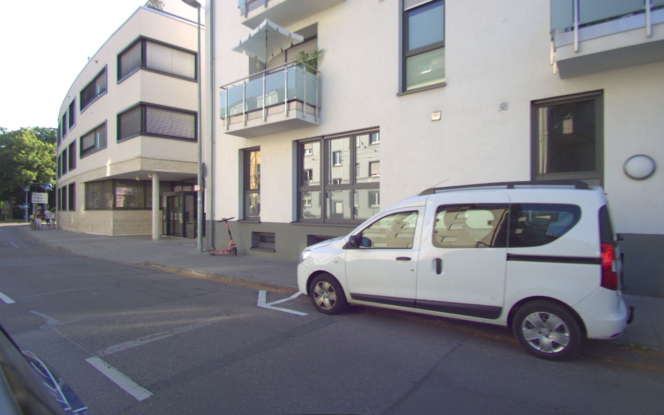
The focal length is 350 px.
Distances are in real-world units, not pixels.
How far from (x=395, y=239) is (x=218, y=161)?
30.5 feet

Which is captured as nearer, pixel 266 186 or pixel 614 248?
pixel 614 248

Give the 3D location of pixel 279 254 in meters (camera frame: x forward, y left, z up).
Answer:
(9.78, 1.35, -1.33)

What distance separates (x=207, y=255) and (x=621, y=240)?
30.0 ft

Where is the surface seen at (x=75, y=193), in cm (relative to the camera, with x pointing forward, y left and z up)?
(2433, 1770, 88)

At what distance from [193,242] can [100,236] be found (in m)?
7.24

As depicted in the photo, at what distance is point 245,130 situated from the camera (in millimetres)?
11089

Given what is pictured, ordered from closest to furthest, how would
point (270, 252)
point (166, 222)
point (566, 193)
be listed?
point (566, 193), point (270, 252), point (166, 222)

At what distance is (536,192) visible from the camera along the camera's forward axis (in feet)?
12.1

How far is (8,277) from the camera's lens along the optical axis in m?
7.00

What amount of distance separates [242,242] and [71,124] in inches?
958

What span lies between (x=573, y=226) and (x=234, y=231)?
9.86 metres

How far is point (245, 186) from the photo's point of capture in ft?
38.1

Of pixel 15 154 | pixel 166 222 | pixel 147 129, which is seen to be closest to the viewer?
pixel 147 129

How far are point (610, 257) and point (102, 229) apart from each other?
24582 mm

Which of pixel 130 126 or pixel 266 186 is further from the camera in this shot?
pixel 130 126

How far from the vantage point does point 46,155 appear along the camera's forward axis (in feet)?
196

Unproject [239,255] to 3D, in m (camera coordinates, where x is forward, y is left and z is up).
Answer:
(9.82, 2.47, -1.36)

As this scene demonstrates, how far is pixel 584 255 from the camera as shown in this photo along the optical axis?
3.36 meters

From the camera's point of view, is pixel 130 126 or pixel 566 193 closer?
pixel 566 193

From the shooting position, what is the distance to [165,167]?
17.1m

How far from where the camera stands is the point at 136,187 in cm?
2122

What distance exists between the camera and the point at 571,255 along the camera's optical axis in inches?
133
